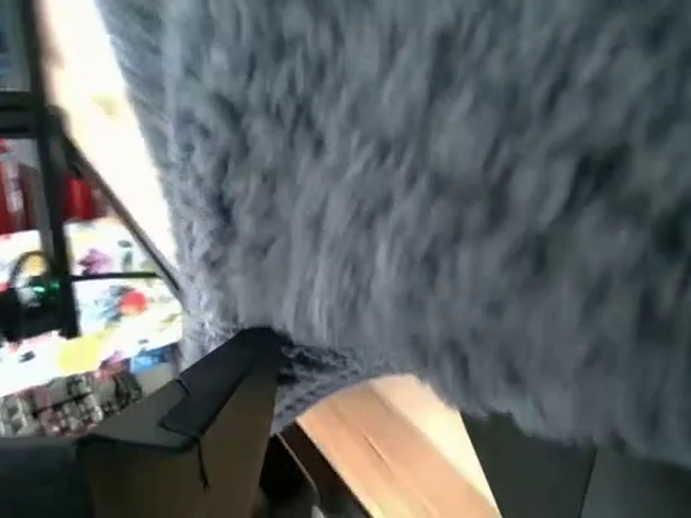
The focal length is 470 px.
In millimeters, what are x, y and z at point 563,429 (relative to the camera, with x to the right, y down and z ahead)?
(30, 24, 65)

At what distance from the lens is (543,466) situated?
0.070 metres

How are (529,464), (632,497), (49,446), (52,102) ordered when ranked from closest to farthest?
(49,446) < (632,497) < (529,464) < (52,102)

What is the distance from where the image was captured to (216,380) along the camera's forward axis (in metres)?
0.071

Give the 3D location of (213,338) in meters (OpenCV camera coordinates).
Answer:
(-0.033, 0.020, 0.115)

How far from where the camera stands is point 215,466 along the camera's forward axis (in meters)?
0.060

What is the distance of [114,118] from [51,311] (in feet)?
1.117

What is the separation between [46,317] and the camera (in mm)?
515

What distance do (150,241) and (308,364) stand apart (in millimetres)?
200

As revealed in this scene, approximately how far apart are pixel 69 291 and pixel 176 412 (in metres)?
0.548

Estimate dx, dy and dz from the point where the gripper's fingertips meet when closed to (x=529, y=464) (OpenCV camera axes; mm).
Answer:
(23, 13, -35)

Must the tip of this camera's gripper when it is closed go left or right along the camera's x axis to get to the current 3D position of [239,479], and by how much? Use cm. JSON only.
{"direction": "left", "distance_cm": 2.3}

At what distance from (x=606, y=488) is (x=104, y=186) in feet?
1.166

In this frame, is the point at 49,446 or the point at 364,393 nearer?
the point at 49,446

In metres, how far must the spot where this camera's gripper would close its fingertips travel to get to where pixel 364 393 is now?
0.032

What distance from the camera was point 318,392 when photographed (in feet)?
0.350

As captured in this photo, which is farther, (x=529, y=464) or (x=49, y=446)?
(x=529, y=464)

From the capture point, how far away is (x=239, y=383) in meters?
0.071

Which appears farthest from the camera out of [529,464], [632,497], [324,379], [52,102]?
[52,102]

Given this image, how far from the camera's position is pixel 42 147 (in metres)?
0.425

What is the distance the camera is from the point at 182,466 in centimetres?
5.0

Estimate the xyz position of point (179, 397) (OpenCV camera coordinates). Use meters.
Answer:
(-0.024, 0.020, 0.065)

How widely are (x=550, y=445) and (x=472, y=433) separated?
25 millimetres

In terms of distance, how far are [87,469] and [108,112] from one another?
30.4 centimetres

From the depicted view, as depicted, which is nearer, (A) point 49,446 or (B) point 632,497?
(A) point 49,446

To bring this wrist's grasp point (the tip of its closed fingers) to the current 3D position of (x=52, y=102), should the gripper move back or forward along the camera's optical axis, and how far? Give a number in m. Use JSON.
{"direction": "forward", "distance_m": 0.301}

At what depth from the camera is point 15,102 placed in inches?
15.87
